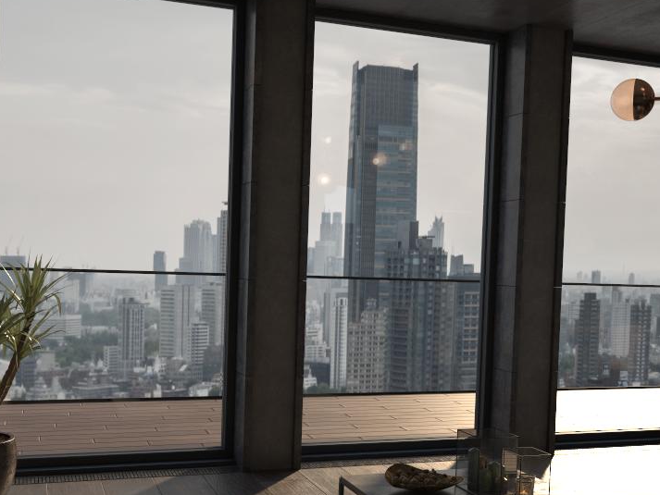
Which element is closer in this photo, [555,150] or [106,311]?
[106,311]

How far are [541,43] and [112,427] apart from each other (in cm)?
389

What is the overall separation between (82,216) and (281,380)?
1592mm

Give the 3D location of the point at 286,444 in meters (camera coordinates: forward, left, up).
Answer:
(5.14, 0.28, -1.26)

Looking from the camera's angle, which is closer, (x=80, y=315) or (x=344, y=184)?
(x=80, y=315)

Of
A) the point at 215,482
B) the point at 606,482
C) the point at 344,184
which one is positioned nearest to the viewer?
the point at 215,482

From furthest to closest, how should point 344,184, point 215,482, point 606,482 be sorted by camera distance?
point 344,184 → point 606,482 → point 215,482

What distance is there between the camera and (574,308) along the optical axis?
6217 mm

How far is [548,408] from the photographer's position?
581 centimetres

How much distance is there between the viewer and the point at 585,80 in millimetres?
6255

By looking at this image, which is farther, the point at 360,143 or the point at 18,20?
the point at 360,143

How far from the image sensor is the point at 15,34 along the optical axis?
192 inches

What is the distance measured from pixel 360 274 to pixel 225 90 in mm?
1515

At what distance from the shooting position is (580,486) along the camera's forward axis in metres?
4.97

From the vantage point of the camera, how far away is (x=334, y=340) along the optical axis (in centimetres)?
555

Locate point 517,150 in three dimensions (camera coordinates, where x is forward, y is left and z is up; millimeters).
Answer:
(5754, -1304, 671)

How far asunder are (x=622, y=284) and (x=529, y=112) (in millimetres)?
1620

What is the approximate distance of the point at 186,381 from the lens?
5.20m

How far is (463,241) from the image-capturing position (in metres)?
5.89

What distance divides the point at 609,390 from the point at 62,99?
4492 mm

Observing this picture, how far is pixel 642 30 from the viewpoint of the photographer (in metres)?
5.81

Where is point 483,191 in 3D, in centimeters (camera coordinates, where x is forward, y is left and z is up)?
(595, -111, 40)

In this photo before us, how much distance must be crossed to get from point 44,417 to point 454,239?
300cm
